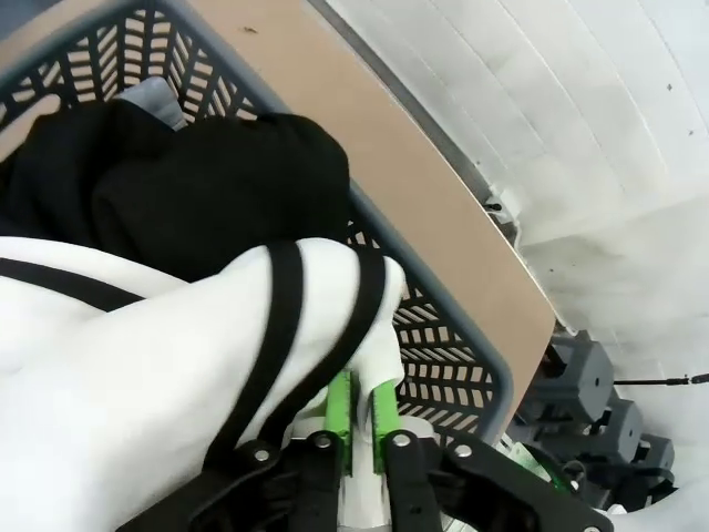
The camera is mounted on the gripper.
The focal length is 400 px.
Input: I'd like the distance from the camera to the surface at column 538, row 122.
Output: 122.7 centimetres.
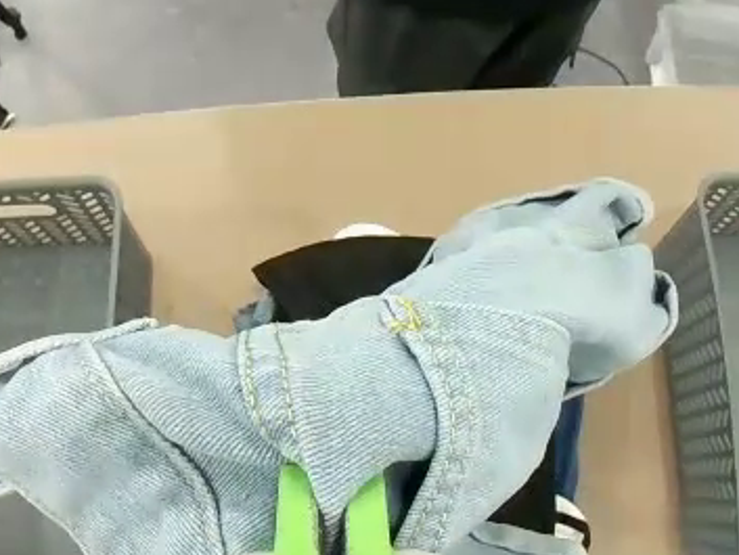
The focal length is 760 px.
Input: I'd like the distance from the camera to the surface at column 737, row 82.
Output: 164.4 centimetres.
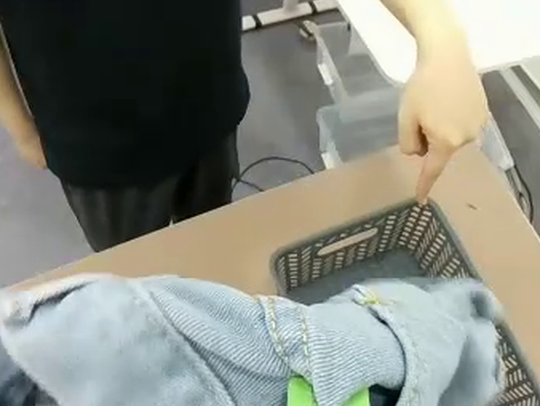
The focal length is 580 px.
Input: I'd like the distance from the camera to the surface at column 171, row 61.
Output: 74.4 centimetres.
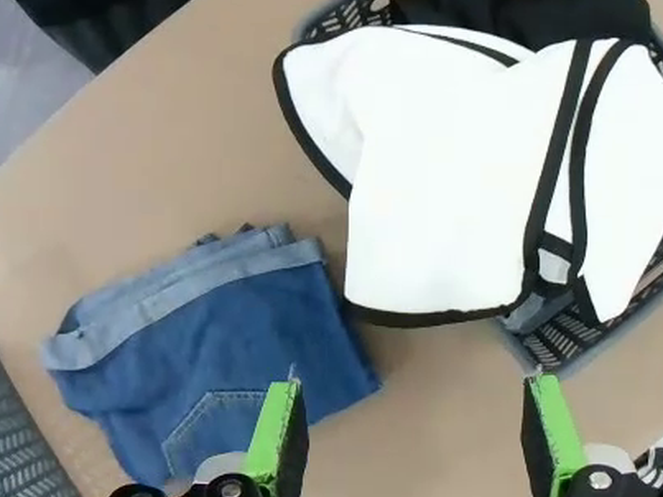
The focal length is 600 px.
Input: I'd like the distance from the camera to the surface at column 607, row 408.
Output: 47.7 centimetres.
